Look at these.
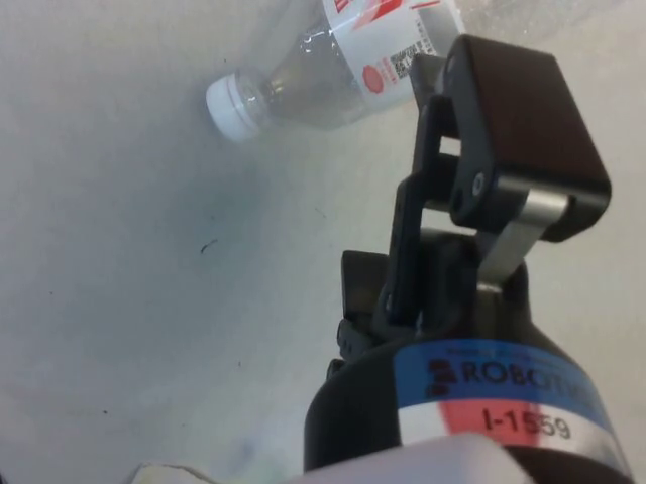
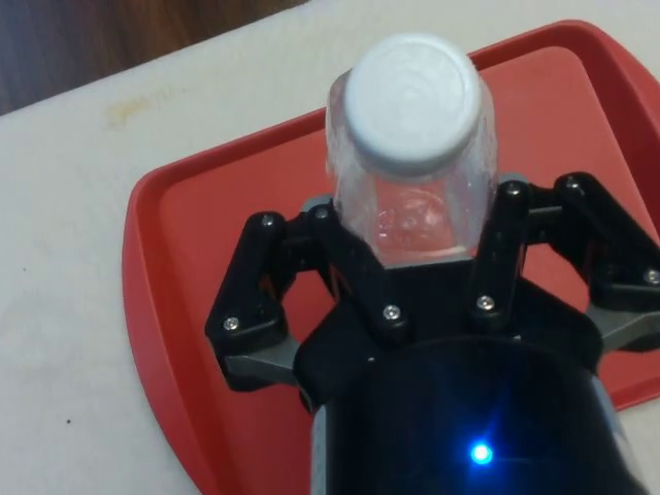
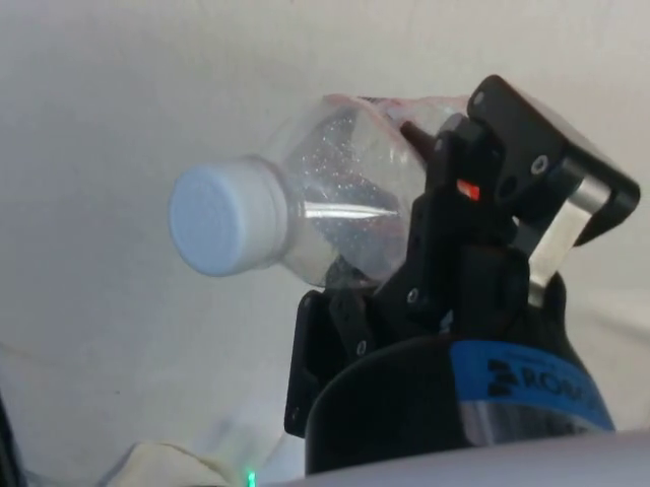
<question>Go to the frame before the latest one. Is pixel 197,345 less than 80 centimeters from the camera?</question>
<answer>Yes.</answer>
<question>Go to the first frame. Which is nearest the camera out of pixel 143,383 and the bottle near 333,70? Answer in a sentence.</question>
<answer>Of the two, pixel 143,383 and the bottle near 333,70, the one nearest the camera is the bottle near 333,70.</answer>
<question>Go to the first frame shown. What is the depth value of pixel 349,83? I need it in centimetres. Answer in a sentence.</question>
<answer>The depth of pixel 349,83 is 27.0 centimeters.</answer>
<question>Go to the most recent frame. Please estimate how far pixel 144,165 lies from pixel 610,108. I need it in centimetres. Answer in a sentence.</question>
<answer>The Euclidean distance from pixel 144,165 to pixel 610,108 measures 41.0 centimeters.</answer>
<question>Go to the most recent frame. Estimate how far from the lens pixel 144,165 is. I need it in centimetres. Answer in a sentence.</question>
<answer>The image puts pixel 144,165 at a depth of 53.3 centimeters.</answer>
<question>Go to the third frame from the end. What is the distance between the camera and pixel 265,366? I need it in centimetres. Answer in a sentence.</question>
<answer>The distance between the lens and pixel 265,366 is 49.4 centimeters.</answer>
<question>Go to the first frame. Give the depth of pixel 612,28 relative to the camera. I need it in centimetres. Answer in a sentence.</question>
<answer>Pixel 612,28 lies at roughly 31.7 centimeters from the camera.</answer>
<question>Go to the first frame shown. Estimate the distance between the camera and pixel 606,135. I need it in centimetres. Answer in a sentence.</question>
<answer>Pixel 606,135 lies at roughly 36.0 centimeters from the camera.</answer>
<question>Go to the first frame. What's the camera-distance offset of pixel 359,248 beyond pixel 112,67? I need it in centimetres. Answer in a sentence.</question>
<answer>The depth of pixel 359,248 minus the depth of pixel 112,67 comes out to 9.0 centimeters.</answer>
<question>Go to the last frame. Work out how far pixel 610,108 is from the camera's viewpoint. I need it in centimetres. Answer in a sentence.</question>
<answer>Along the camera's viewing axis, pixel 610,108 is 54.9 centimeters out.</answer>
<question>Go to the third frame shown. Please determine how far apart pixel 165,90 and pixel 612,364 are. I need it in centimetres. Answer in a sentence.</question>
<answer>The vector from pixel 165,90 to pixel 612,364 has a length of 59.7 centimeters.</answer>
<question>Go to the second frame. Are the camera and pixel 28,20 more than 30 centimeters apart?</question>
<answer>Yes.</answer>
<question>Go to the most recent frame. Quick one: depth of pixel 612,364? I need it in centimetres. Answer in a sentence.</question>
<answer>Relative to the camera, pixel 612,364 sits at a depth of 74.9 centimeters.</answer>
